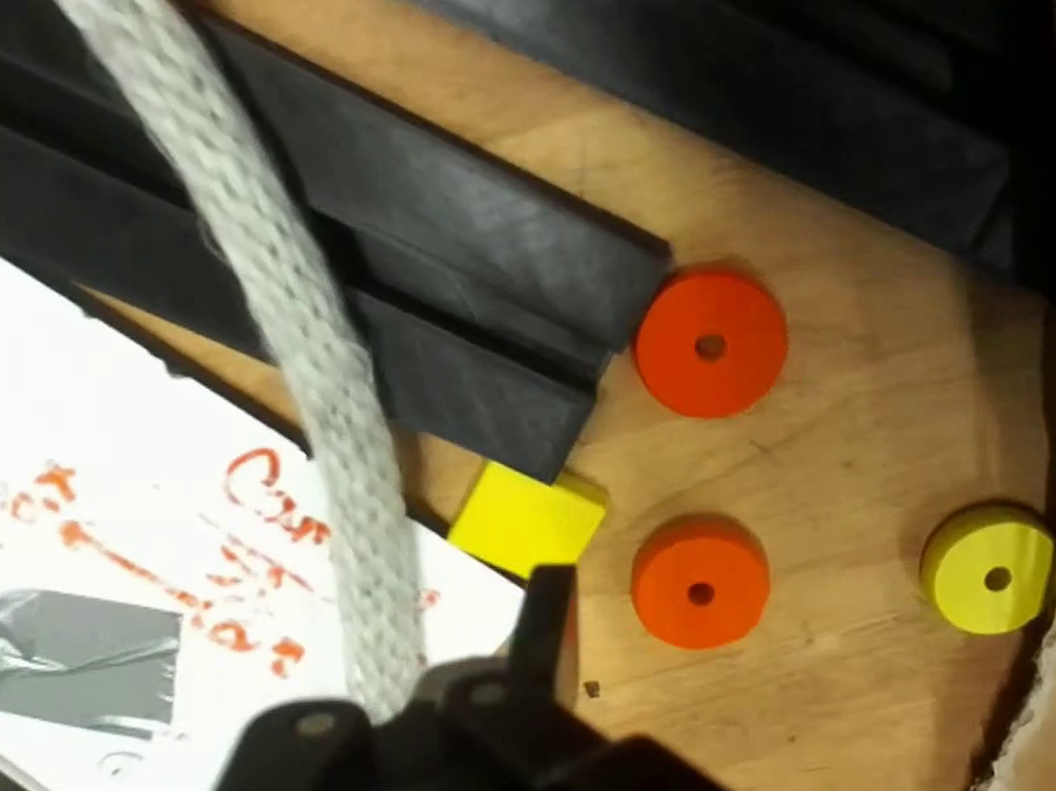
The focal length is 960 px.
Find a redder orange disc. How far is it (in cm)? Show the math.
Position in the image: (709, 305)
Edges: (676, 412), (749, 275)
Apparent size = √((749 - 676)² + (412 - 275)²) = 155 px
Real size ≈ 3.6 cm
Depth = focal length × real size / apparent size = 960 × 3.6 / 155 = 22.3 cm
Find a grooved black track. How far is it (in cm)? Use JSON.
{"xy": [472, 209], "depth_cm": 20.5}
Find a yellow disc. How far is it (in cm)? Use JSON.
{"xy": [971, 560], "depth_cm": 25.3}
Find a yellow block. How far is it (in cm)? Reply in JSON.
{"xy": [531, 519], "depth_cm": 23.8}
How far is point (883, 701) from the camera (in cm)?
28.4
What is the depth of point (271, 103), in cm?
19.5
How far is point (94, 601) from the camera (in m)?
0.25
